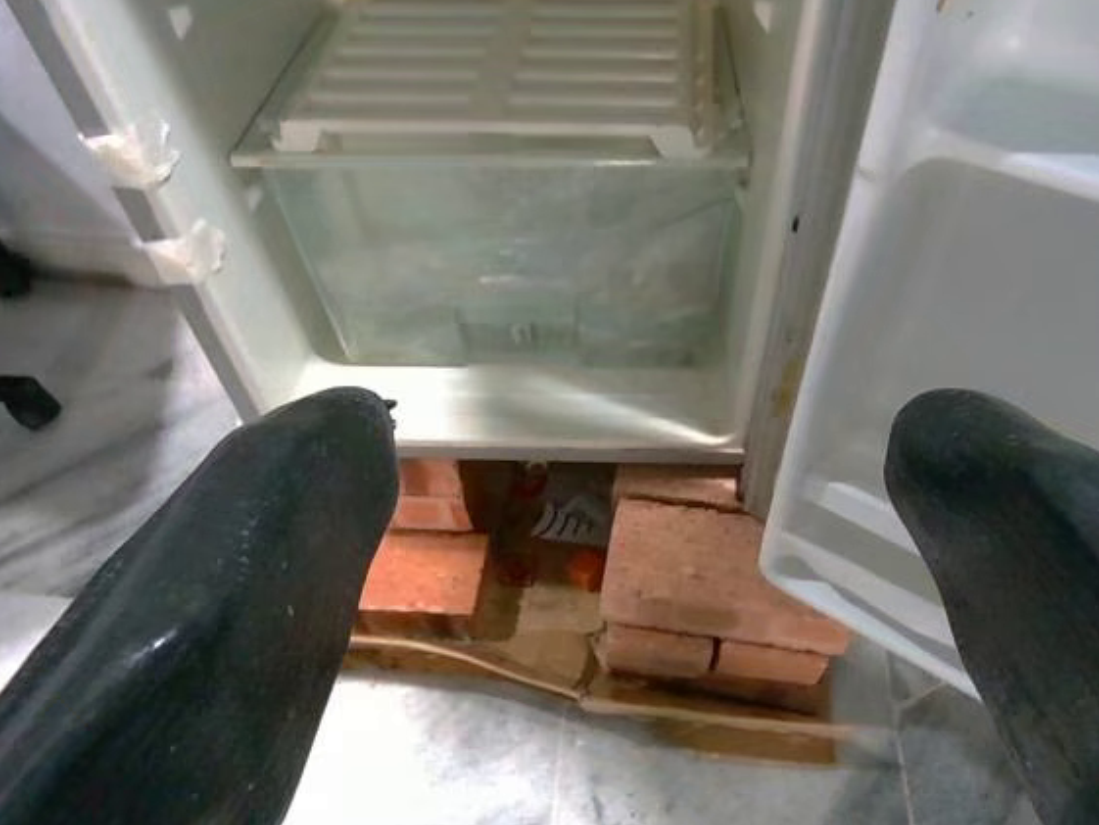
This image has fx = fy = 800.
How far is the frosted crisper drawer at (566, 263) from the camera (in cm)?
64.5
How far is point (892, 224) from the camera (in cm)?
32.7
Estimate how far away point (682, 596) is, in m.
0.650
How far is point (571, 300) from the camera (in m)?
0.672
